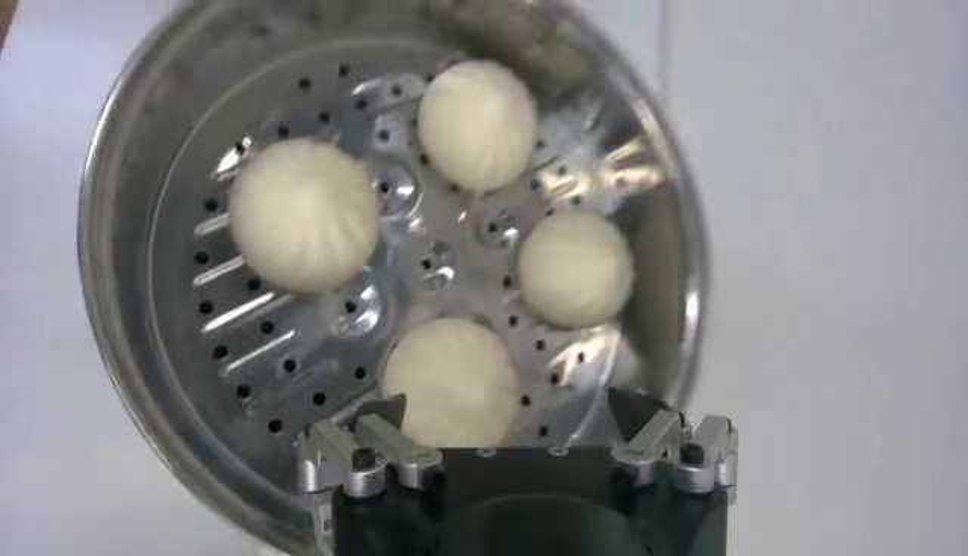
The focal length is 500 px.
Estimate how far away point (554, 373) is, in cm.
31.8
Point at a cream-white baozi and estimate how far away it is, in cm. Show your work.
Location: (304, 206)
Edges: (299, 139), (310, 293)
Span in pixels = sqrt((310 - 299)^2 + (293 - 139)^2) = 154 px
Physical span: about 7.5 cm
Depth = focal length * physical span / span in pixels = 500 * 7.5 / 154 = 24.4 cm
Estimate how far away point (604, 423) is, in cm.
30.2
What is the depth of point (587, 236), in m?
0.291
